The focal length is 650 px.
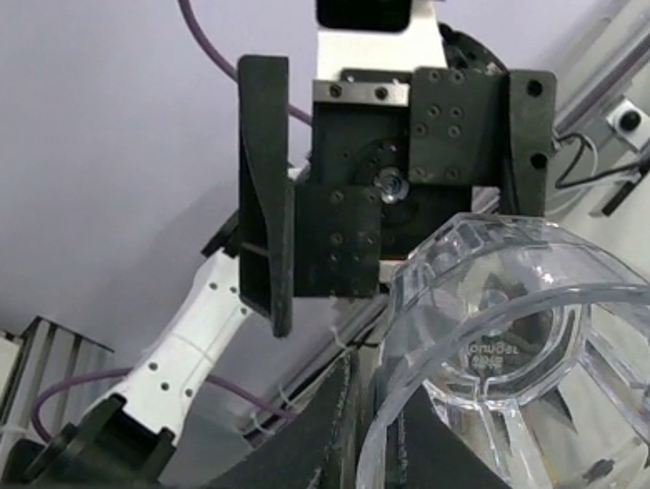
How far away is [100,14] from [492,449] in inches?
23.53

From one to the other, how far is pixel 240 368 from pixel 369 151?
60.8 cm

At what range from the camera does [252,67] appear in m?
0.27

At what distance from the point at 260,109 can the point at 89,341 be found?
0.63 metres

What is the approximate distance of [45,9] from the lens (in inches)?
24.84

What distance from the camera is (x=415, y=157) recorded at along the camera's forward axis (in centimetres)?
28.5

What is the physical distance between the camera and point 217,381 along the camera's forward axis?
2.802 ft

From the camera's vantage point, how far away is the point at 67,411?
0.70m

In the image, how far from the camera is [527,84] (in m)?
0.27

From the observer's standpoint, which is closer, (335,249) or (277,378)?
(335,249)

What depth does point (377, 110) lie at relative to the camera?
0.29 metres

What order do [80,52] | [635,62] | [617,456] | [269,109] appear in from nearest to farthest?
[617,456] → [269,109] → [80,52] → [635,62]

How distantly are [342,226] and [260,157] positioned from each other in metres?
0.05

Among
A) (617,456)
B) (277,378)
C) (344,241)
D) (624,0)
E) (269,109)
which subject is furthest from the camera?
(277,378)

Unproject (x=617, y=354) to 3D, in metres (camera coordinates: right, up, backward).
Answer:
(0.072, -0.027, -0.153)

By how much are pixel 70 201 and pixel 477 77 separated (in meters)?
0.55

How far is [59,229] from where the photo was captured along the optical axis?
0.73 meters

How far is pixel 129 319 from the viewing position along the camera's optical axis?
2.614 feet

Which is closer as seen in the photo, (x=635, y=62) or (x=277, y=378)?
(x=635, y=62)

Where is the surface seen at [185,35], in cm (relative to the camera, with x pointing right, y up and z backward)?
(-13.1, 19.9, -66.2)

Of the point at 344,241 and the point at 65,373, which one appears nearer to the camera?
the point at 344,241

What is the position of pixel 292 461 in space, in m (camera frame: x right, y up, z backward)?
(-0.004, -0.029, -0.086)

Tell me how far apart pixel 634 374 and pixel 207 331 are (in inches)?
17.70
